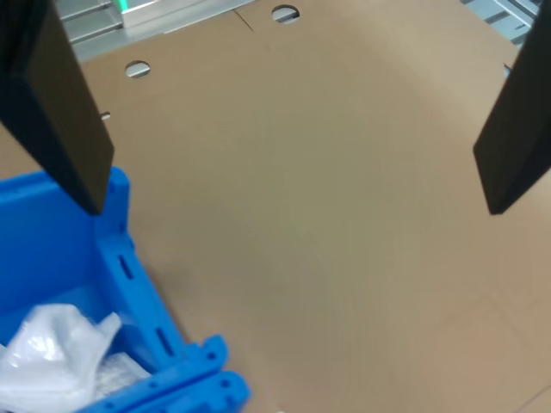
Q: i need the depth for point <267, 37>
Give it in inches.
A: 22.2 in
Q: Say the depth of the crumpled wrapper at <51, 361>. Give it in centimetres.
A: 31.2 cm
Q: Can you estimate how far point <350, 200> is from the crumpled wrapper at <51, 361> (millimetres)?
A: 258 mm
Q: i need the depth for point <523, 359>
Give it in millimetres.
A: 382 mm
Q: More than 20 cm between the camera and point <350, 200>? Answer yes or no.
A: yes
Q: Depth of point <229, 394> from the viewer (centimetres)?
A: 26.1 cm
